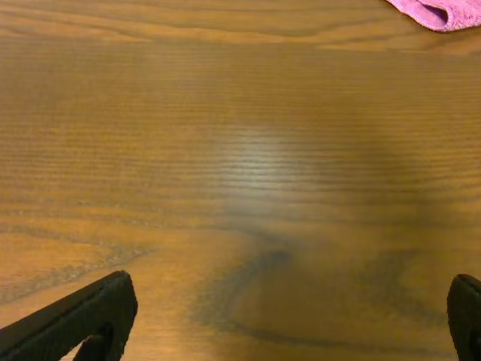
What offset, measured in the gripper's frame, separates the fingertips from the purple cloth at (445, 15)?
5.9 inches to the right, 3.4 inches up and 10.9 inches forward
